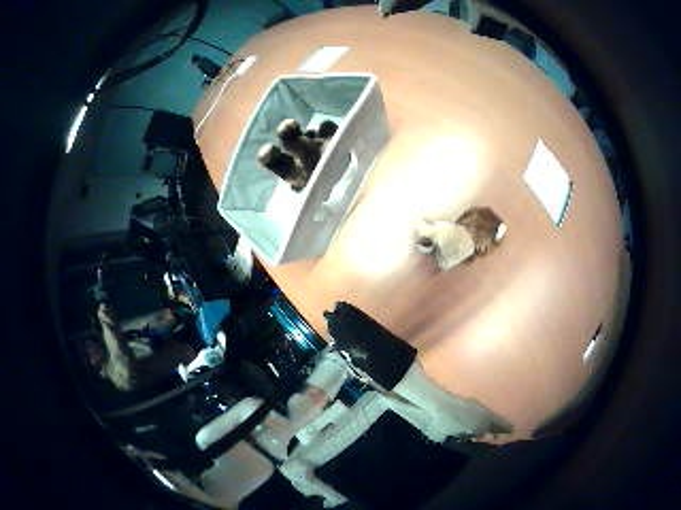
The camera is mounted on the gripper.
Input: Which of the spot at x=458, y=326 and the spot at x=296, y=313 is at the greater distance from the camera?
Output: spot at x=296, y=313
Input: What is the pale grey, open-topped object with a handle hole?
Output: It is a storage bin.
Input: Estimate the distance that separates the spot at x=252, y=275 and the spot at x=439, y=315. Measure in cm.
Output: 122.0
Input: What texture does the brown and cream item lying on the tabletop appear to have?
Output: It looks soft and fuzzy, like plush.
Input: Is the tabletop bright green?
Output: No, the tabletop is a tan-orange colour.
